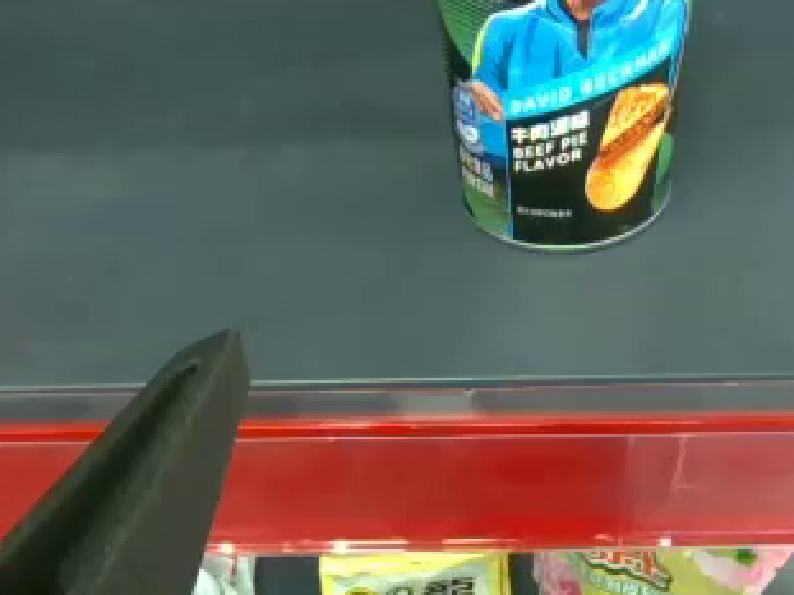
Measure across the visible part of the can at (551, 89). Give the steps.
Actual size ≈ 5.8 cm
Edges: (450, 89), (675, 89)
Apparent size = 675 − 450 = 225 px
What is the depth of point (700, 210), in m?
0.248
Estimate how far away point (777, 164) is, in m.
0.263
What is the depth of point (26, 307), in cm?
23.4
